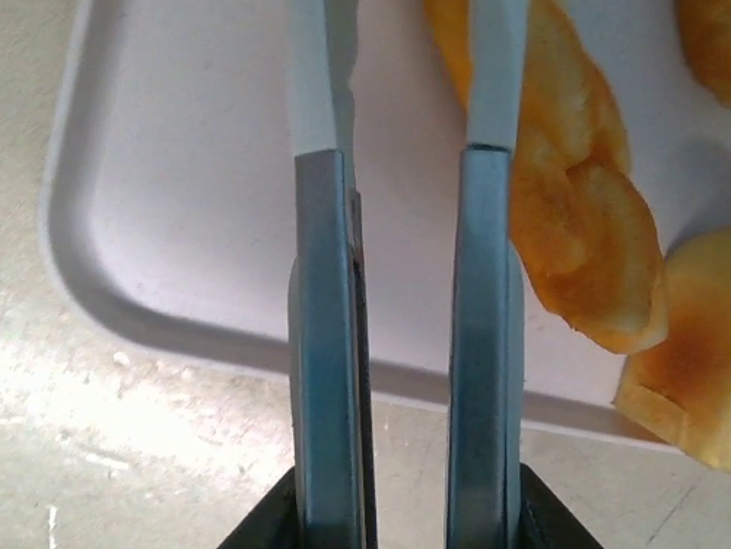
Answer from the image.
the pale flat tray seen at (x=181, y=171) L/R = left
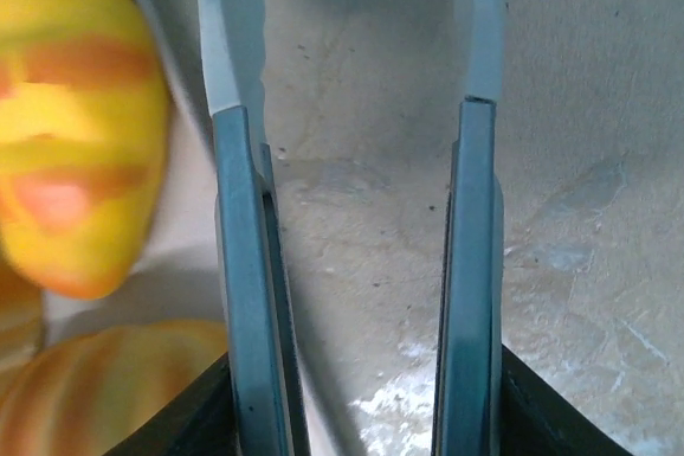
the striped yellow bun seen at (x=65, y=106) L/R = left
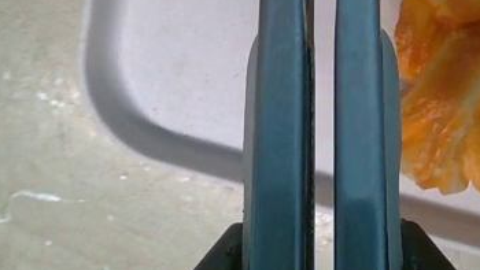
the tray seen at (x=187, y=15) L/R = left
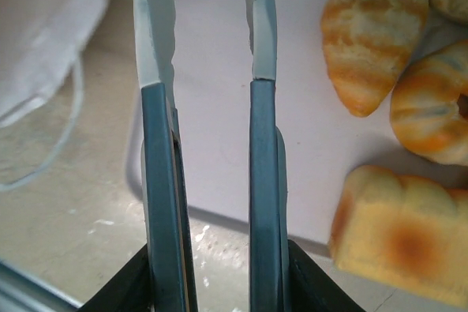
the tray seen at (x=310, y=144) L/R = right
